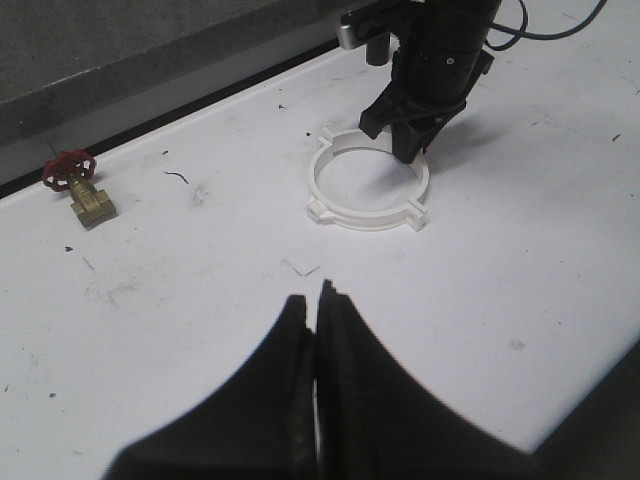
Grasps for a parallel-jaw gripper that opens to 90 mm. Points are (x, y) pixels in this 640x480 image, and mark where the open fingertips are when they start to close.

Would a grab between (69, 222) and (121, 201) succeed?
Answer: Yes

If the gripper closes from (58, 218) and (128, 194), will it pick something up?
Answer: Yes

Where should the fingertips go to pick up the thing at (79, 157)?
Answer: [[56, 212], [132, 194]]

